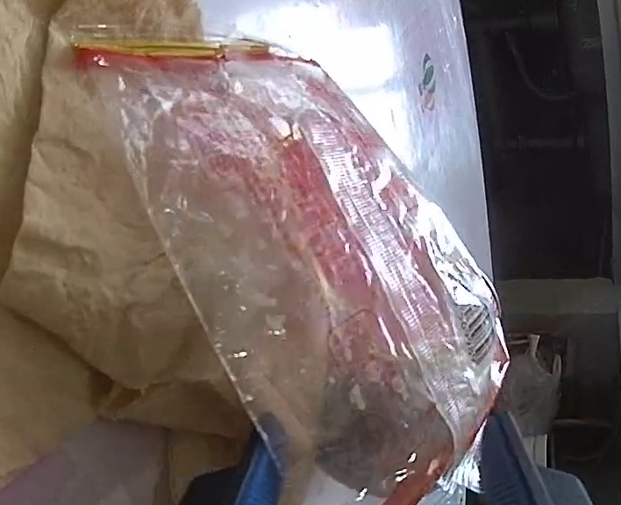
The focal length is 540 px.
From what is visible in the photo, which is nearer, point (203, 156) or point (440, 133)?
point (203, 156)

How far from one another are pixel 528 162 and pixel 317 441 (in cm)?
145.9

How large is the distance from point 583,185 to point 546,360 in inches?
23.10

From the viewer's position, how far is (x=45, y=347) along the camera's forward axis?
9.9 cm

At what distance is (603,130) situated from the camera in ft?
3.711

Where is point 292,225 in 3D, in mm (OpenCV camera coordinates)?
(-4, -6, 116)

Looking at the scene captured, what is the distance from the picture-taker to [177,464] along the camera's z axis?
0.423ft

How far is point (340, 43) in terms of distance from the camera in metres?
0.238

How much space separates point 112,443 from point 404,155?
24.7 centimetres

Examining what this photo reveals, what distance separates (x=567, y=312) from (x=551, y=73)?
637 mm

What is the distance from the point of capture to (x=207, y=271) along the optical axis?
0.350ft

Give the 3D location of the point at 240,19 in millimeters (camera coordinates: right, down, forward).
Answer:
(-25, -77, 168)

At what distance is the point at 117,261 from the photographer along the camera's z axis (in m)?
0.103

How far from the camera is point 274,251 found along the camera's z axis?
112mm

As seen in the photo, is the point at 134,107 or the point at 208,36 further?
the point at 208,36

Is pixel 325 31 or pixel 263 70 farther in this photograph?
pixel 325 31

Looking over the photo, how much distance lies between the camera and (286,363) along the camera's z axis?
0.355ft
